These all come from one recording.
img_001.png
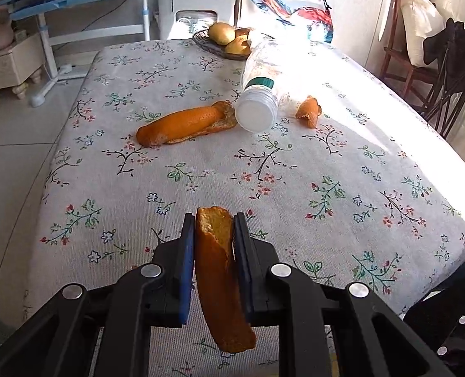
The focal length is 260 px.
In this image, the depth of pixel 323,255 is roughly one hundred seventy-two millimetres.
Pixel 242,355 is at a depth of one hundred twenty-four millimetres.
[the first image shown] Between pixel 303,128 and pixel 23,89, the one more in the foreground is pixel 303,128.
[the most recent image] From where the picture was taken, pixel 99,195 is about one hundred eighty-four millimetres away.
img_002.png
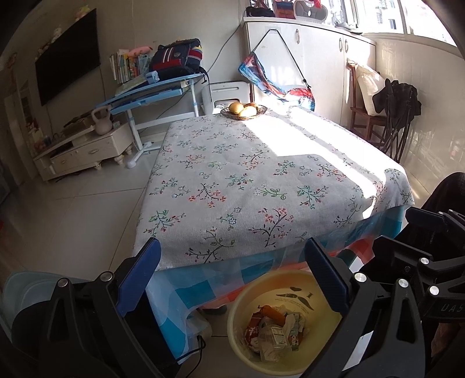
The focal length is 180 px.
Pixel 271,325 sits three hundred thirty-three millimetres from the camera.
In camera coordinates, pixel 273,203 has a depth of two hundred twenty millimetres.
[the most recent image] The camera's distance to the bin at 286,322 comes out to three hundred forty-two millimetres.
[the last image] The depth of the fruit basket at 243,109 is four hundred ninety-eight millimetres.
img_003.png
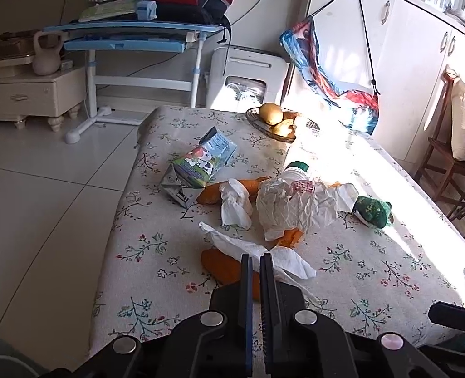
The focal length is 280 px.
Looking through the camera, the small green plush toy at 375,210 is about three hundred thirty-three millimetres away.
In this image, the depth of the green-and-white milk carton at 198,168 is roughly three hundred three millimetres.
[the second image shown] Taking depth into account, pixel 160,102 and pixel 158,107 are fifty-six millimetres apart.
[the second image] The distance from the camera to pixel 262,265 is two hundred sixty-six millimetres.
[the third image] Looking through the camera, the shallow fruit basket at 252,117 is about five hundred fifty-eight millimetres away.
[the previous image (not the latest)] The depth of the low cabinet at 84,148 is one thousand one hundred ninety millimetres.
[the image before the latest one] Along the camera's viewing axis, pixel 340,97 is one thousand one hundred sixty-eight millimetres out.
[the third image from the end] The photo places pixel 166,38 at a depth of one thousand fifty-nine millimetres.
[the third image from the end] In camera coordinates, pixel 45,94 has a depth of one thousand fifteen millimetres.
